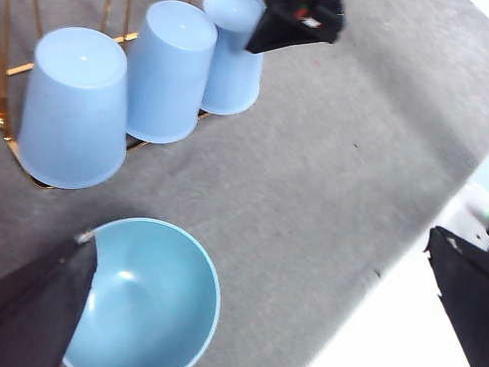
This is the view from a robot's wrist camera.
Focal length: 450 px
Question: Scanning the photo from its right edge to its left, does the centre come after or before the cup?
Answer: Before

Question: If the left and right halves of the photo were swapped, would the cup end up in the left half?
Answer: No

